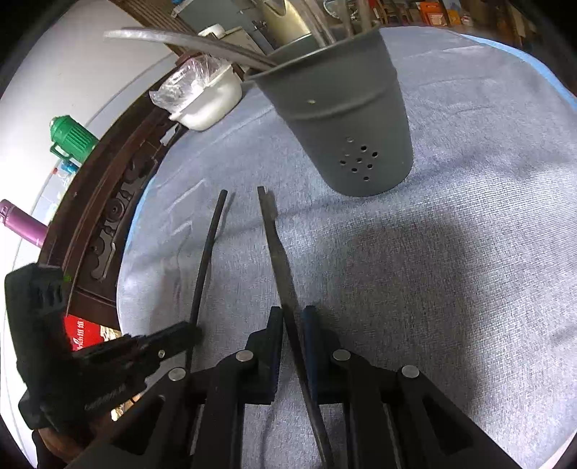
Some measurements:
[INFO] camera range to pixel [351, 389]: 6 cm
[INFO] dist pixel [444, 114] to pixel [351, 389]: 20 cm
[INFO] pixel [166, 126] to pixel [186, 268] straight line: 55 cm
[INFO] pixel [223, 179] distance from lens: 25 cm
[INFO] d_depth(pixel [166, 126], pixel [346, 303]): 38 cm
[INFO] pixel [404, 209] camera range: 12 cm
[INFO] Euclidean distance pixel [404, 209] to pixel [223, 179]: 21 cm
